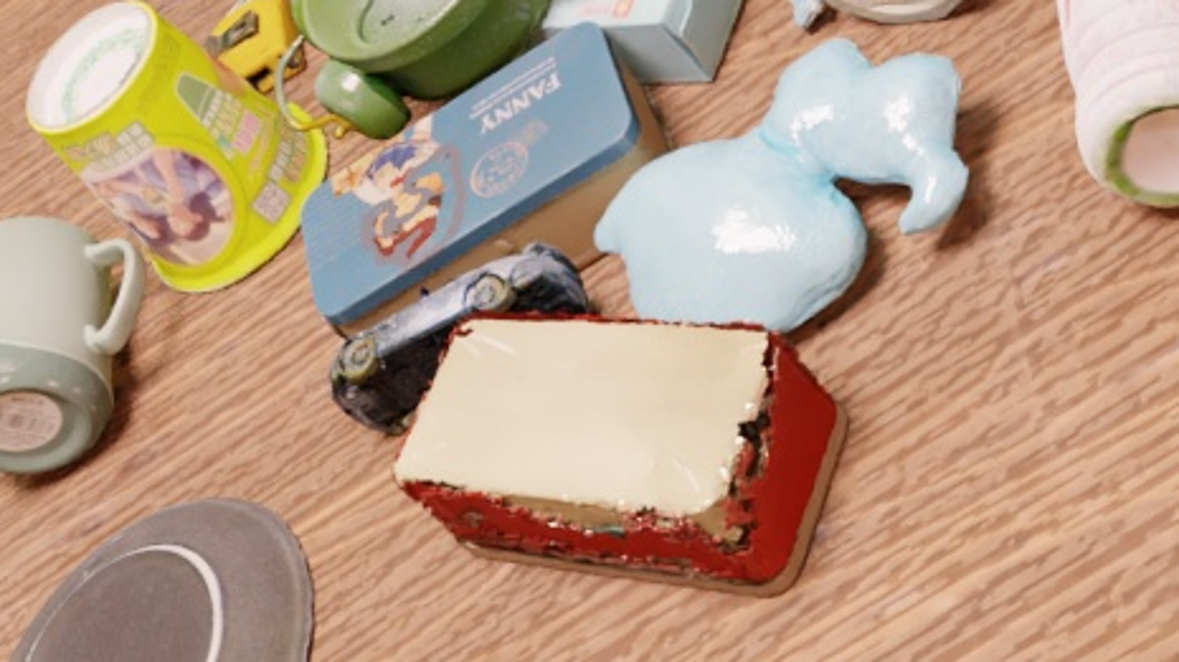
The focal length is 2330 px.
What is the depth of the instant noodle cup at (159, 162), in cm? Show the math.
Edges: (40, 62), (294, 235)
True size ≈ 15.3 cm
Size in pixels = sqrt((294 - 40)^2 + (235 - 62)^2) = 307 px
Depth = focal length * true size / size in pixels = 2330 * 15.3 / 307 = 116.1 cm
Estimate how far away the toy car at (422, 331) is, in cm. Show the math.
Edges: (338, 406), (573, 262)
True size ≈ 11.9 cm
Size in pixels = sqrt((573 - 338)^2 + (406 - 262)^2) = 276 px
Depth = focal length * true size / size in pixels = 2330 * 11.9 / 276 = 100.5 cm
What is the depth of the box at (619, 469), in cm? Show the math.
Edges: (418, 409), (834, 473)
True size ≈ 16.4 cm
Size in pixels = sqrt((834 - 418)^2 + (473 - 409)^2) = 421 px
Depth = focal length * true size / size in pixels = 2330 * 16.4 / 421 = 90.8 cm
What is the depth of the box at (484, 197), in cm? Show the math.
Edges: (316, 305), (649, 97)
True size ≈ 17.6 cm
Size in pixels = sqrt((649 - 316)^2 + (305 - 97)^2) = 393 px
Depth = focal length * true size / size in pixels = 2330 * 17.6 / 393 = 104.3 cm
